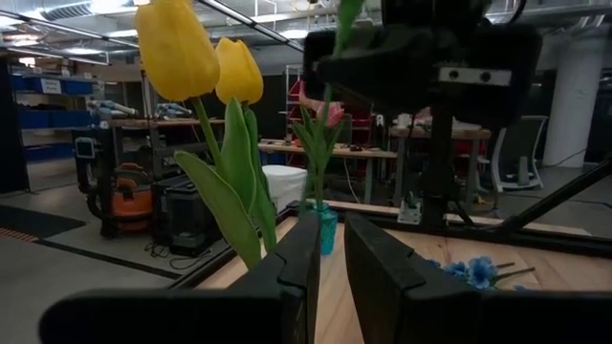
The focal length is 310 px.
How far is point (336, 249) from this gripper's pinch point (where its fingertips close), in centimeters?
55.5

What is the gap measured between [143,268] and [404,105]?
2.384 metres

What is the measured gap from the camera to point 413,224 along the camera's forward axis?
0.748m

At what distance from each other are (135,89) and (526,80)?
5.448 metres

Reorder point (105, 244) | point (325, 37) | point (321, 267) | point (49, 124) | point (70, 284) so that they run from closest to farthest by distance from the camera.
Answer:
point (325, 37), point (321, 267), point (70, 284), point (105, 244), point (49, 124)

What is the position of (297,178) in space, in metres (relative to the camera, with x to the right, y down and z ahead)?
(-0.077, 0.029, 2.380)

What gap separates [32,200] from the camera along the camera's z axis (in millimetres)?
3502

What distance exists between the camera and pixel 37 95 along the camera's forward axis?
4.213 meters

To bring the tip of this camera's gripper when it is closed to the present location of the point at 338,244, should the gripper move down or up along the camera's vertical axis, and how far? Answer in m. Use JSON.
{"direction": "down", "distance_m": 0.132}

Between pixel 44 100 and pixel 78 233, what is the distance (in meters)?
2.780

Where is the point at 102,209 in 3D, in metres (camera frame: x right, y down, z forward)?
(-1.738, 0.300, 2.599)

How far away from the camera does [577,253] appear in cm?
62.5

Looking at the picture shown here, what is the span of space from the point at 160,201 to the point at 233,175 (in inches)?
99.26

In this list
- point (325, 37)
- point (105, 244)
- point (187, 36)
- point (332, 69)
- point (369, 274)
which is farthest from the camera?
point (105, 244)

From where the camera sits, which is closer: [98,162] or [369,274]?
[369,274]

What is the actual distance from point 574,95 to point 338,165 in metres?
2.901

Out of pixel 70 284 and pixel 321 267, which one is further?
pixel 70 284

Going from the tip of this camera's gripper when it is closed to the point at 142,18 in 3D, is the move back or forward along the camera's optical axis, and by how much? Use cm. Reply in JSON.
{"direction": "forward", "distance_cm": 4.1}

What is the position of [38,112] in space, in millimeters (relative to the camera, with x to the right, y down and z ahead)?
(-3594, -830, 4086)

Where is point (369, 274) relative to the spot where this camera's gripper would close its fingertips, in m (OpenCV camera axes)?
(0.005, 0.006, -0.032)

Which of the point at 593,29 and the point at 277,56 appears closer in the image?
the point at 593,29

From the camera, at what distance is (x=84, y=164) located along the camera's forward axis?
338.6 centimetres

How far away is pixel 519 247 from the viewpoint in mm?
655

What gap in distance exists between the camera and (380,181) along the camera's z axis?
126.47 inches

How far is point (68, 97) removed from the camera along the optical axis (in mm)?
4506

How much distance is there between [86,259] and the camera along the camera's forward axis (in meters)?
2.239

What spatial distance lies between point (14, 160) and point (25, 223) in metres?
1.244
